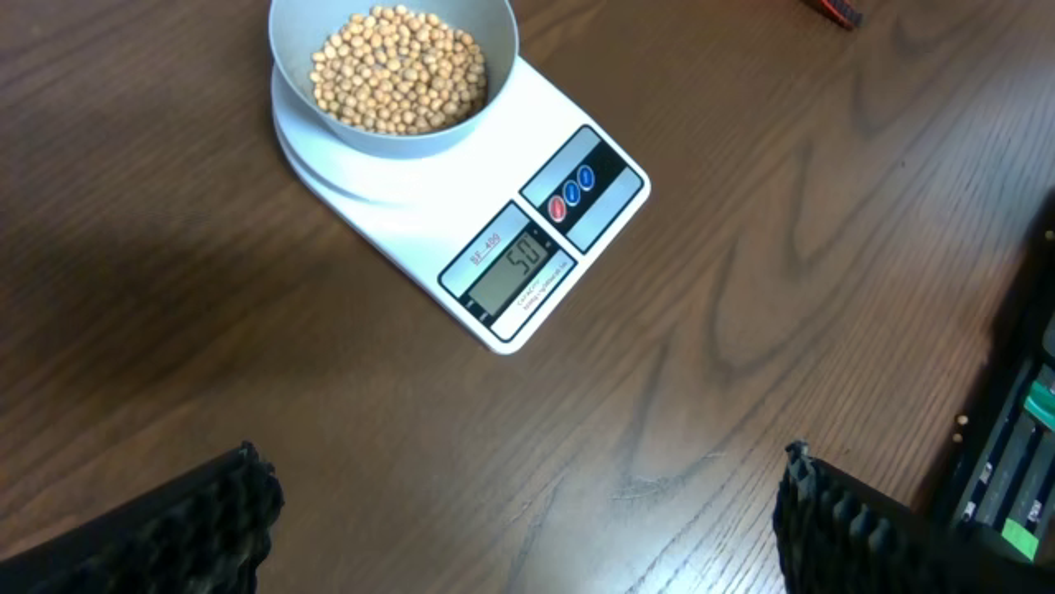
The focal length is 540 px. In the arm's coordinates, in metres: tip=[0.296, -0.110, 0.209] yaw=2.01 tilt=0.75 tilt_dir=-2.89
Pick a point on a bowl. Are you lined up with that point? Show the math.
Bowl: pixel (488, 27)
Spot straight below the gripper: (463, 460)
Gap right in the picture ≈ 0.000 m
Gap up in the picture ≈ 0.230 m
Picture right, in the arm's axes = (cos(yaw), sin(yaw)) = (cos(2.01), sin(2.01)) = (-0.425, 0.905)
Picture up, in the arm's axes = (-sin(yaw), cos(yaw)) = (-0.905, -0.425)
Move = gap right × picture right + gap up × picture up = 0.000 × (-0.425, 0.905) + 0.230 × (-0.905, -0.425) = (-0.208, -0.098) m
Goal = tip + move = (0.296, -0.110) + (-0.208, -0.098) = (0.088, -0.208) m
Length of the move = √((-0.208)² + (-0.098)²) = 0.230 m
Lined up (within 0.02 m)? 0.230 ≥ 0.02, so no
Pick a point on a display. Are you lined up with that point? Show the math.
Display: pixel (518, 263)
Spot straight below the gripper: (463, 460)
Gap right in the picture ≈ 0.025 m
Gap up in the picture ≈ 0.111 m
Picture right, in the arm's axes = (cos(yaw), sin(yaw)) = (cos(2.01), sin(2.01)) = (-0.425, 0.905)
Picture up, in the arm's axes = (-sin(yaw), cos(yaw)) = (-0.905, -0.425)
Move = gap right × picture right + gap up × picture up = 0.025 × (-0.425, 0.905) + 0.111 × (-0.905, -0.425) = (-0.111, -0.025) m
Goal = tip + move = (0.296, -0.110) + (-0.111, -0.025) = (0.185, -0.135) m
Length of the move = √((-0.111)² + (-0.025)²) = 0.114 m
Lined up (within 0.02 m)? 0.114 ≥ 0.02, so no
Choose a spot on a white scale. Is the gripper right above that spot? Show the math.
White scale: pixel (492, 216)
Spot straight below the gripper: (463, 460)
Gap right in the picture ≈ 0.009 m
Gap up in the picture ≈ 0.136 m
Picture right, in the arm's axes = (cos(yaw), sin(yaw)) = (cos(2.01), sin(2.01)) = (-0.425, 0.905)
Picture up, in the arm's axes = (-sin(yaw), cos(yaw)) = (-0.905, -0.425)
Move = gap right × picture right + gap up × picture up = 0.009 × (-0.425, 0.905) + 0.136 × (-0.905, -0.425) = (-0.127, -0.050) m
Goal = tip + move = (0.296, -0.110) + (-0.127, -0.050) = (0.169, -0.160) m
Length of the move = √((-0.127)² + (-0.050)²) = 0.136 m
Lined up (within 0.02 m)? 0.136 ≥ 0.02, so no
